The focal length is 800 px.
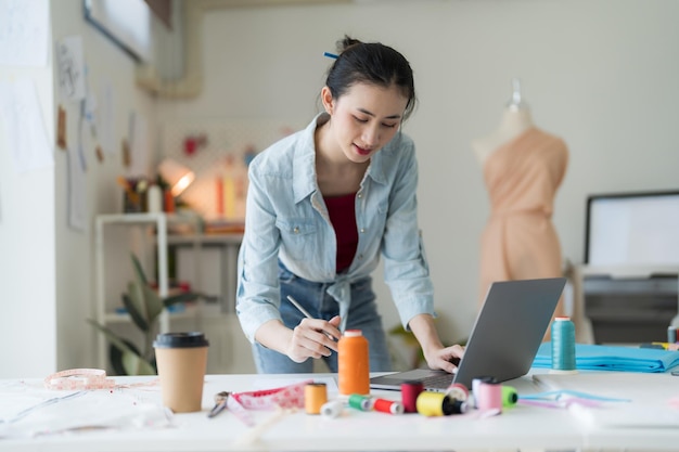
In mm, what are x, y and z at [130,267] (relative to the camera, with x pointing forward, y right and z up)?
(4023, -1044, -206)

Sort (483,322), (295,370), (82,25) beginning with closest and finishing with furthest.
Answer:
(483,322)
(295,370)
(82,25)

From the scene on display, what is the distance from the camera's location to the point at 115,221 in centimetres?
362

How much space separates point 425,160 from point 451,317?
88cm

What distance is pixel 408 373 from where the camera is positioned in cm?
157

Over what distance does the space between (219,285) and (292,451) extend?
3250mm

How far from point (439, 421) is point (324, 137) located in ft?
2.86

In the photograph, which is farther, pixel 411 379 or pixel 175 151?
pixel 175 151

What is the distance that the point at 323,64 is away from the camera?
14.8 ft

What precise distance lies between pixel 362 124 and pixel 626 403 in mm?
739

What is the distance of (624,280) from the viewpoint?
3.89 meters

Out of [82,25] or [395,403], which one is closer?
[395,403]

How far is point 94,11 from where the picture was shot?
344 cm

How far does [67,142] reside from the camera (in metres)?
3.19

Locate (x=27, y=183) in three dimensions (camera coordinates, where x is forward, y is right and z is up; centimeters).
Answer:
(303, -117, 16)

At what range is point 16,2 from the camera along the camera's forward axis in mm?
3004

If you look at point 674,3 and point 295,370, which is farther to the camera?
point 674,3

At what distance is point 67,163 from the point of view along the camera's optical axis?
3195mm

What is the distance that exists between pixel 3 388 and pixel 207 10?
132 inches

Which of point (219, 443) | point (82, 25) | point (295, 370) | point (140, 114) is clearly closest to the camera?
point (219, 443)

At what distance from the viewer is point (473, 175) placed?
14.7 ft

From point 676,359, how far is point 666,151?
2962mm

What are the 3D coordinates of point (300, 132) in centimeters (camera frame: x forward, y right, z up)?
(188, -9, 22)
